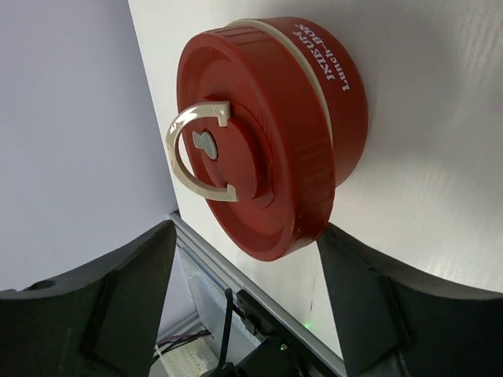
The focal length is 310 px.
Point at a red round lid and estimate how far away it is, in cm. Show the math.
Position in the image: (271, 153)
Opposite edges: (212, 30), (301, 246)
Size in the image = √((301 - 212)² + (246 - 30)²) = 234 px
Real size ≈ 9.6 cm
Distance = focal length × real size / size in the image = 310 × 9.6 / 234 = 12.7 cm
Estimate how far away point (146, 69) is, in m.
0.38
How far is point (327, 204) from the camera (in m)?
0.12
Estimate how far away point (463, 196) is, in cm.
14.7
